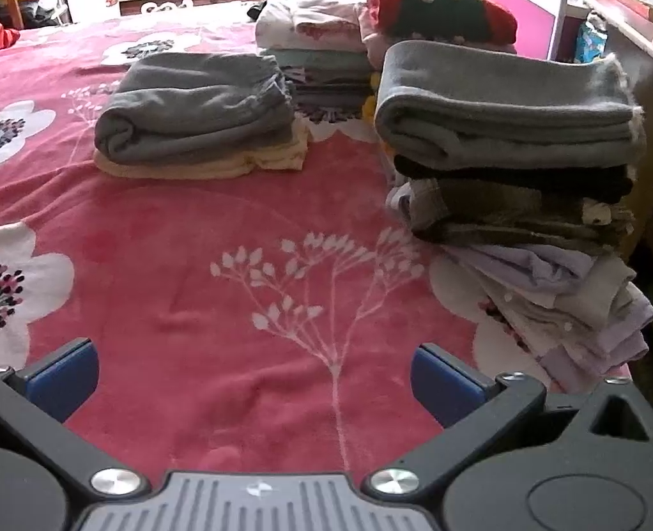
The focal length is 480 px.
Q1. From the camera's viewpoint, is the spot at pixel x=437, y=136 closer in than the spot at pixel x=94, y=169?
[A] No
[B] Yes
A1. [B] Yes

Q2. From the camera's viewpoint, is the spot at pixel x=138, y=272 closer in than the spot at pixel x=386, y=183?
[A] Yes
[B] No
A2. [A] Yes

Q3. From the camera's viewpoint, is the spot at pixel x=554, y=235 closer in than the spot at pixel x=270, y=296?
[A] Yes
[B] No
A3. [A] Yes

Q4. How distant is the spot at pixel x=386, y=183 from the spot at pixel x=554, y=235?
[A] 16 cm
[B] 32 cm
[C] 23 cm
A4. [C] 23 cm

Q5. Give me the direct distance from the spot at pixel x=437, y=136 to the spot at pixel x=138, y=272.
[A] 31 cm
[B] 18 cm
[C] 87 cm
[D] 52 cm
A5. [A] 31 cm

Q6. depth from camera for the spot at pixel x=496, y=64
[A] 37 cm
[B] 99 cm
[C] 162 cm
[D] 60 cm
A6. [A] 37 cm

